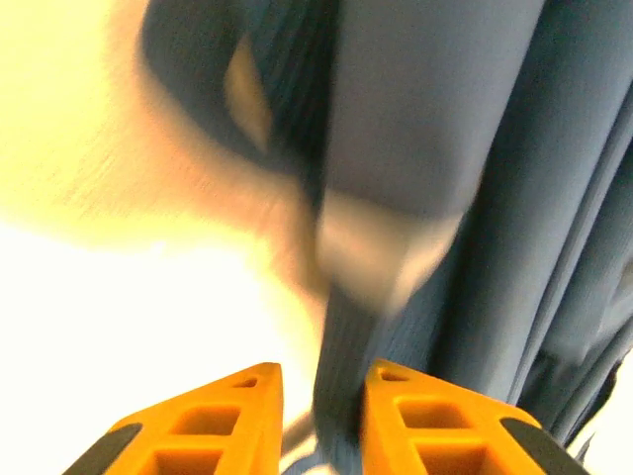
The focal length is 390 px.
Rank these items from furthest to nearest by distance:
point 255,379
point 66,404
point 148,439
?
point 66,404
point 255,379
point 148,439

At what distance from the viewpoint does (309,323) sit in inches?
6.17

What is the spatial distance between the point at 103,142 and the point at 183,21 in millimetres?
32

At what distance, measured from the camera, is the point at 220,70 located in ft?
0.297

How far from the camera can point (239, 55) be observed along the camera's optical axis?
0.090 metres

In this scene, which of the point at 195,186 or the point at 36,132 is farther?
the point at 195,186

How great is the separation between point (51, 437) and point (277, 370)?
0.078m

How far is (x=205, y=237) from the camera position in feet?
0.368

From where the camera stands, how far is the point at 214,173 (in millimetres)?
105

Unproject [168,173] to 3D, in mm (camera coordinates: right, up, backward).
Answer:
(-37, 16, -99)

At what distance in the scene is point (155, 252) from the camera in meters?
0.105

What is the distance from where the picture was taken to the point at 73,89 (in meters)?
0.078

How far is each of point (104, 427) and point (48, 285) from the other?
56 millimetres

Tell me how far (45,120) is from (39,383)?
0.069 metres

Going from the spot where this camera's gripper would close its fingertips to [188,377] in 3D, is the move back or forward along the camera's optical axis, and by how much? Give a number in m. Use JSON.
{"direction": "forward", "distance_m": 0.039}

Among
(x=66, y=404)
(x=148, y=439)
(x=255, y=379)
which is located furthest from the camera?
(x=66, y=404)

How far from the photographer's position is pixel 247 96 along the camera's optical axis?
0.096m

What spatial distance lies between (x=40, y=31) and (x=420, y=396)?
9.7cm

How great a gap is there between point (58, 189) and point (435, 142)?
0.277ft

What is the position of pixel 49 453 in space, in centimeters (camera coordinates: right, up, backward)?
(-7.8, -6.4, -11.3)

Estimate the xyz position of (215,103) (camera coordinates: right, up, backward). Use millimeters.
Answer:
(-24, 33, -94)

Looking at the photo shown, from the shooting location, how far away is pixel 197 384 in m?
0.136

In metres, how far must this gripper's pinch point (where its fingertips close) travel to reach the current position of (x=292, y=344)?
0.065

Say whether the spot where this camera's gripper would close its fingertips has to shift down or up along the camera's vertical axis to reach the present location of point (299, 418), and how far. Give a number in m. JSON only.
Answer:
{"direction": "down", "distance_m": 0.052}

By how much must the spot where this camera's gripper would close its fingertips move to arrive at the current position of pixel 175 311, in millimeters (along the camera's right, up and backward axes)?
(-44, 12, -24)

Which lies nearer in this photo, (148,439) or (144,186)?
(148,439)

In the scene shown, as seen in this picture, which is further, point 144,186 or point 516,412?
point 144,186
